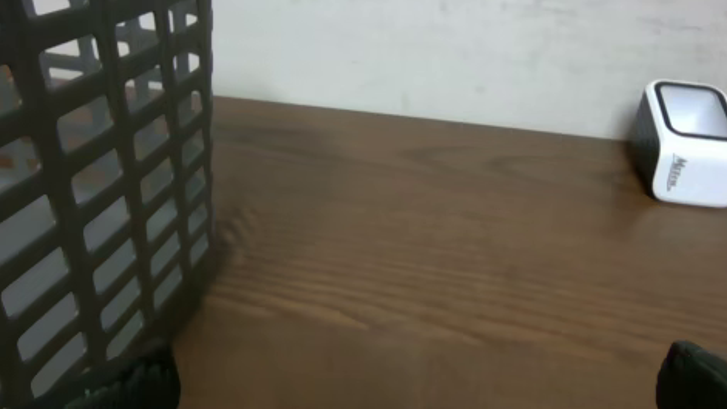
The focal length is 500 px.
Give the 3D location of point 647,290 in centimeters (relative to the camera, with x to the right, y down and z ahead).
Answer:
(21.5, 6.6, 35.9)

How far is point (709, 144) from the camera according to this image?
0.433 meters

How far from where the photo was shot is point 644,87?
543mm

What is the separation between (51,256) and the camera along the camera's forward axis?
196 mm

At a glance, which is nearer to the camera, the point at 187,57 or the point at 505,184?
the point at 187,57

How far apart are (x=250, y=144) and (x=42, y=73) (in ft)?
1.253

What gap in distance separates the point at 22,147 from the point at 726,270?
1.505 ft

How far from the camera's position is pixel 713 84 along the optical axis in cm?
52.5

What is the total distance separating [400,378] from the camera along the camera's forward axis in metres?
0.298

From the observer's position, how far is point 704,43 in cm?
50.6

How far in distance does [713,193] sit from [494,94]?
0.259m

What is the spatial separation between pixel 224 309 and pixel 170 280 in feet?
0.209

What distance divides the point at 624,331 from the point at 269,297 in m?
0.244

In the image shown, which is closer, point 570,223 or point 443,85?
point 570,223

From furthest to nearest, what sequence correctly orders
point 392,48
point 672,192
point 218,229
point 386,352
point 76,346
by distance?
1. point 392,48
2. point 672,192
3. point 218,229
4. point 386,352
5. point 76,346

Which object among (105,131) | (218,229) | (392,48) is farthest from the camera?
(392,48)

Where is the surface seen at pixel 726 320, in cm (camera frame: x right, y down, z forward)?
(25.9, 8.3, 33.3)

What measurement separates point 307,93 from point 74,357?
0.471 meters

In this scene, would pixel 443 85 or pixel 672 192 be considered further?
pixel 443 85

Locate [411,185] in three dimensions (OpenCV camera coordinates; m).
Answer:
(0.047, -0.018, 0.481)

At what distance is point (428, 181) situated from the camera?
1.600ft

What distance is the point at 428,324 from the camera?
333 millimetres

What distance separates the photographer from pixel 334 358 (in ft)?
1.019
